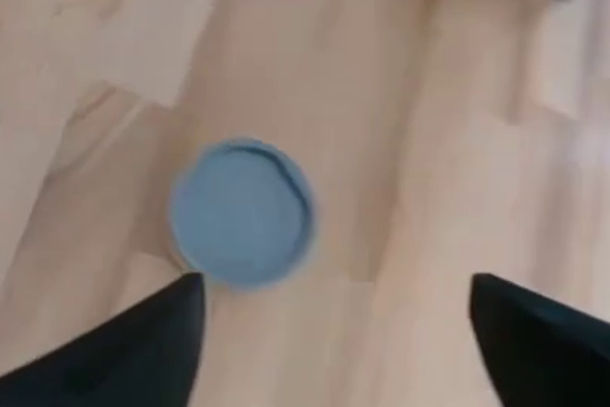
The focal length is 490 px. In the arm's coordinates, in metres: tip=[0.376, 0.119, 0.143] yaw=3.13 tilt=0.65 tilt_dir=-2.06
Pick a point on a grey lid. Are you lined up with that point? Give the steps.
Grey lid: pixel (239, 206)
Spot straight below the gripper: (219, 302)
Error right in the image: about -0.002 m
Error up in the image: about 0.040 m
Image right, in the arm's axes = (cos(yaw), sin(yaw)) = (cos(3.13), sin(3.13)) = (-1.000, 0.012)
Image up, in the arm's axes = (-sin(yaw), cos(yaw)) = (-0.012, -1.000)
Move = error right * image right + error up * image up = -0.002 * (-1.000, 0.012) + 0.040 * (-0.012, -1.000) = (0.002, -0.040) m
Target = tip + move = (0.376, 0.119) + (0.002, -0.040) = (0.378, 0.079) m
Distance to move = sqrt(0.002^2 + (-0.040)^2) = 0.040 m
Lined up (within 0.02 m)? 0.040 >= 0.02, so no
